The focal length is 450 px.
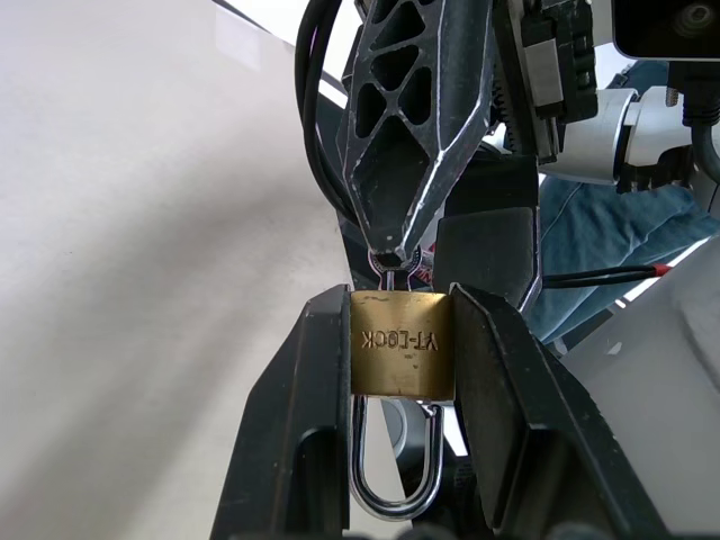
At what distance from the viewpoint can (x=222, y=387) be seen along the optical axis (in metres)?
0.253

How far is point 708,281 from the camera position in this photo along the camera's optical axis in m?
0.234

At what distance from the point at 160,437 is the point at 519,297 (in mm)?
185

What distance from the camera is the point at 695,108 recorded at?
0.138m

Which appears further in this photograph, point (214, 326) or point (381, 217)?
point (214, 326)

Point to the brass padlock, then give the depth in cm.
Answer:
(402, 360), 9.4 cm

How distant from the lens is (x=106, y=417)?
0.682ft

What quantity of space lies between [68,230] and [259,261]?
0.405 ft

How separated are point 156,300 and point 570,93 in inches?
9.37

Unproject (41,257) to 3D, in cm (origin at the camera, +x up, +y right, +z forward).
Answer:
(0.6, -17.0, 23.6)

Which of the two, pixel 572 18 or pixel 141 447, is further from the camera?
pixel 141 447

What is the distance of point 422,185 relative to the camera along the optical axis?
0.081 metres

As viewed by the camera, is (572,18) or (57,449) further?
(57,449)

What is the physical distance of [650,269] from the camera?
0.282 metres

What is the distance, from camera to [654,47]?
0.115m

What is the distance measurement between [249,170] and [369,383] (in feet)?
1.108

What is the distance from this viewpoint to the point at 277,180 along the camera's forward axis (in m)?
0.412

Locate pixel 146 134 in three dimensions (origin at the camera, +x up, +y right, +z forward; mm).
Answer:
(105, -166, 348)
